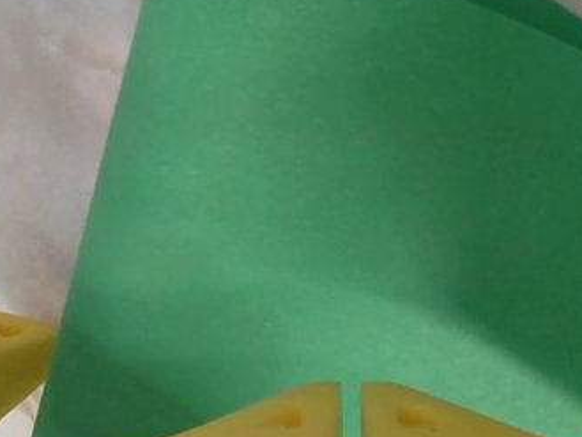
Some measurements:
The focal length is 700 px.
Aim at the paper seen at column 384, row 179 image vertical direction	up
